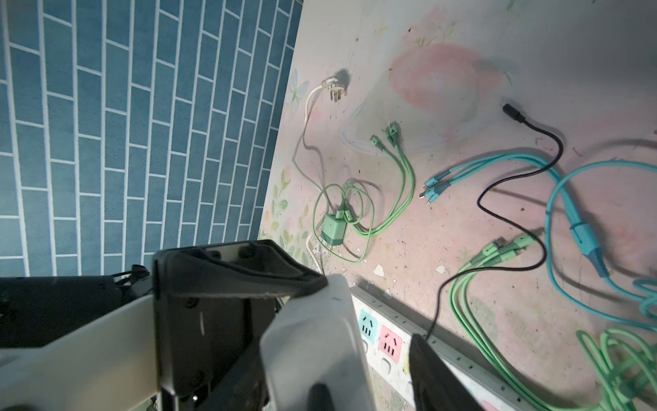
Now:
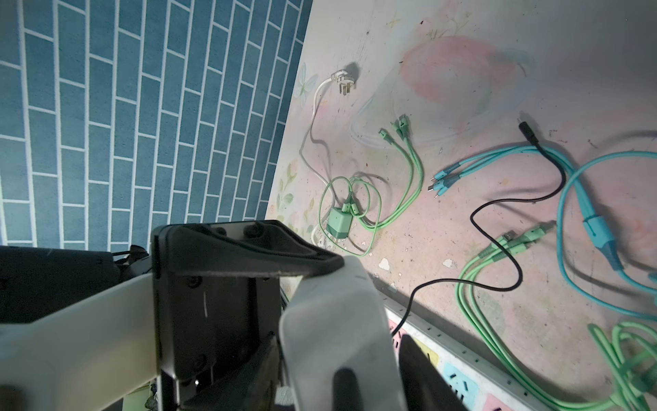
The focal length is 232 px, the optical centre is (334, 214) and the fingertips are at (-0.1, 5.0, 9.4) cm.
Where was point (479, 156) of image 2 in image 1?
[468, 163]
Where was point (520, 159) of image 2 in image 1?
[508, 166]
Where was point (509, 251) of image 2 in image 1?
[499, 258]
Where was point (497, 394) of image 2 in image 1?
[491, 400]
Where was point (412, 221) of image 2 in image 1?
[405, 228]
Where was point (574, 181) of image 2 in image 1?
[560, 188]
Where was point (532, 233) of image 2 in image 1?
[521, 239]
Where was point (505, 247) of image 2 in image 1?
[496, 253]
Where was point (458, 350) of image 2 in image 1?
[452, 356]
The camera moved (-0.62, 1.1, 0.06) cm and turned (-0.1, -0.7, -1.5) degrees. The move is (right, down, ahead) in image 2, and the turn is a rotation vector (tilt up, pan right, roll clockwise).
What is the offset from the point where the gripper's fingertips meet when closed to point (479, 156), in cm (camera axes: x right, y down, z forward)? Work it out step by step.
In image 1: (468, 163)
Lens distortion: small
Without the rotation = (468, 163) rotated by (0.1, 0.7, 1.5) degrees = (473, 166)
Parallax in y = 166 - 156 = 10 px
Pixels from centre = 166 - 214 = -48 px
Depth = (focal length * move down - pixels from centre * move ahead) / parallax = (232 * 1.1 - (-48) * 0.06) / 10 = (255.2 - (-2.88)) / 10 = 258.08 / 10 = 25.8 cm
Right of the camera ~ 16.1 cm
Down from the camera ~ -6.1 cm
From the fingertips = (right, down, depth) - fingertips = (16.1, -6.1, 25.8) - (-0.1, 5.0, 9.4) = (16.2, -11.1, 16.4) cm
Would closing now pinch that exact spot? no
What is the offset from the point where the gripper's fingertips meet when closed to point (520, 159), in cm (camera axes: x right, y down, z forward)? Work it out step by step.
In image 1: (508, 166)
Lens distortion: small
Without the rotation = (508, 166) rotated by (0.1, 0.7, 1.5) degrees = (514, 170)
Parallax in y = 170 - 159 = 11 px
Pixels from centre = 170 - 214 = -44 px
Depth = (focal length * move down - pixels from centre * move ahead) / parallax = (232 * 1.1 - (-44) * 0.06) / 11 = (255.2 - (-2.64)) / 11 = 257.84 / 11 = 23.4 cm
Right of the camera ~ 18.8 cm
Down from the camera ~ -5.3 cm
From the fingertips = (right, down, depth) - fingertips = (18.8, -5.3, 23.4) - (-0.1, 5.0, 9.4) = (18.9, -10.3, 14.0) cm
Would closing now pinch that exact spot? no
